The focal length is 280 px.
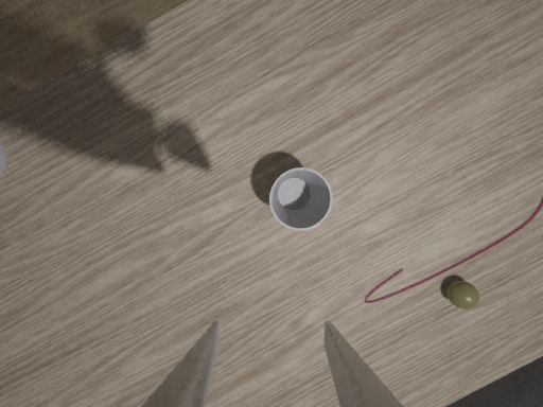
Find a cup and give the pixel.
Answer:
[300,198]

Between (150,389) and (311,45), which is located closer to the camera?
(311,45)

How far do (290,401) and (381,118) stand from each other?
0.487m

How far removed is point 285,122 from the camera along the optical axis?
428 millimetres

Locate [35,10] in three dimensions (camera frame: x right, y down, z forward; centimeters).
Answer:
(-80.5, -66.0, 97.0)

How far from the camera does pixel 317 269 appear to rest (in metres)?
0.457

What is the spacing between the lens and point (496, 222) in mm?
457

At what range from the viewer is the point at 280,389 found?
47.9cm

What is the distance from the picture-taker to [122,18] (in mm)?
982

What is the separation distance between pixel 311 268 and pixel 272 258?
0.215 ft

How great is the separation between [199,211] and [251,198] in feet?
0.271

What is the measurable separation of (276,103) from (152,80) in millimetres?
184

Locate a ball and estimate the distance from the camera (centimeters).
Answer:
[462, 295], 43.0 centimeters

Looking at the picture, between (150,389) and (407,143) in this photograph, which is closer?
(407,143)

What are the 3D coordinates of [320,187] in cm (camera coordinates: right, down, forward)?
(6.6, -2.2, 38.2)

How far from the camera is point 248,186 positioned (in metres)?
0.438

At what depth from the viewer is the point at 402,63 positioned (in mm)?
423

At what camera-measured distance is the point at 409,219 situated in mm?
452

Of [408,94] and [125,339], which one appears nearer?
[408,94]
